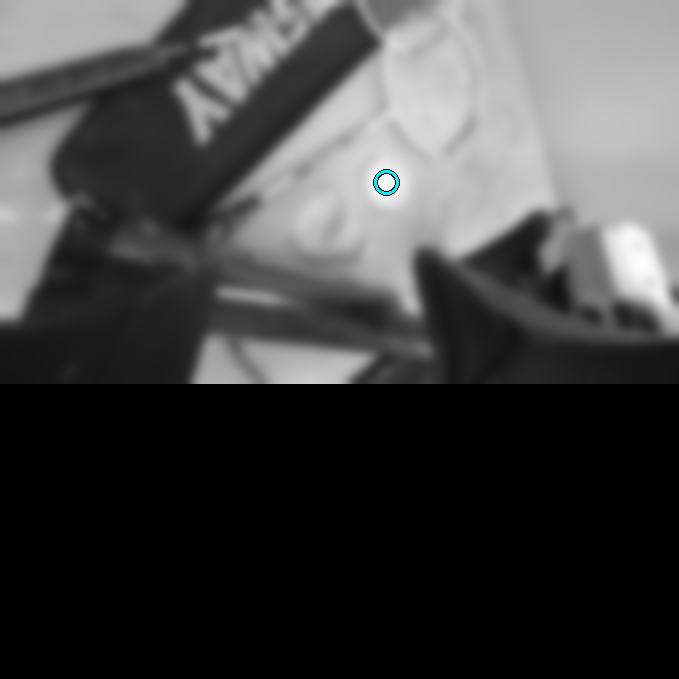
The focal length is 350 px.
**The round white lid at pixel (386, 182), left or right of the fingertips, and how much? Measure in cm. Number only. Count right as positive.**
6.0

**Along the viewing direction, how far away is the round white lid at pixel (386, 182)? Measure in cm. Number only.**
42.8

